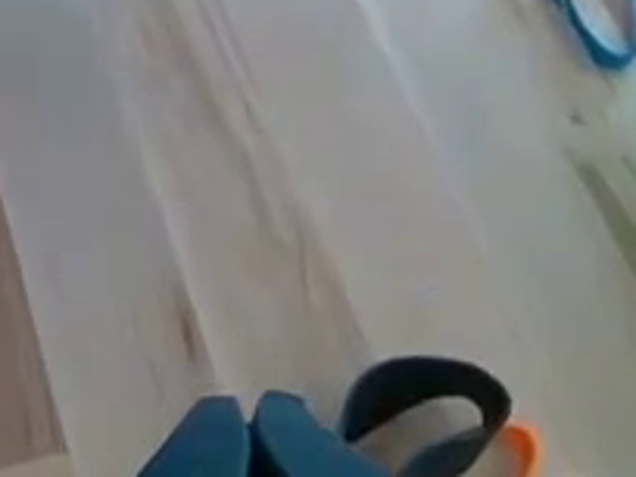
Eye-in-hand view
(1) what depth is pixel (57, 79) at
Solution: About 30.8 cm
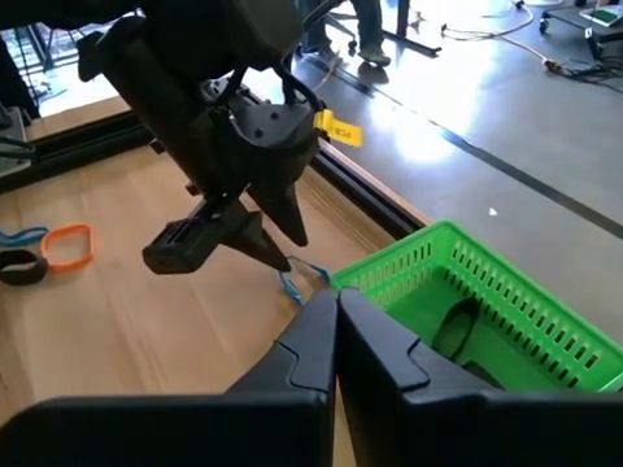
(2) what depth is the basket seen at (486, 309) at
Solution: About 32.1 cm
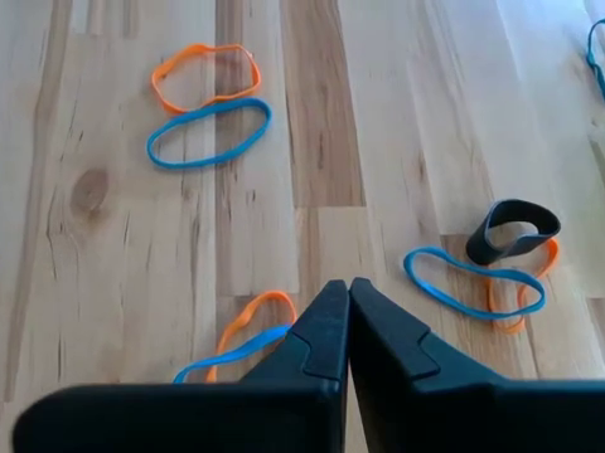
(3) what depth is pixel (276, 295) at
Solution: About 21.4 cm
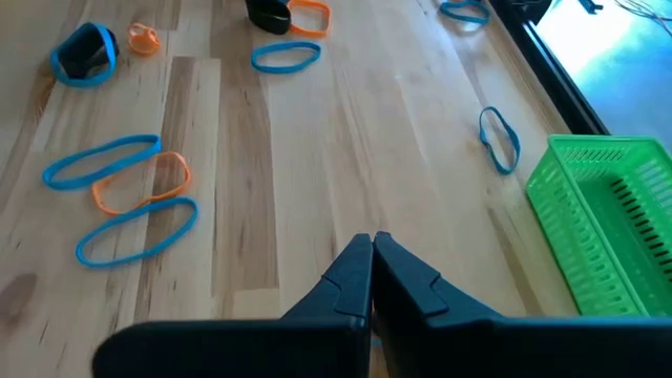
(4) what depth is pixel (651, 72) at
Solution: About 211.3 cm
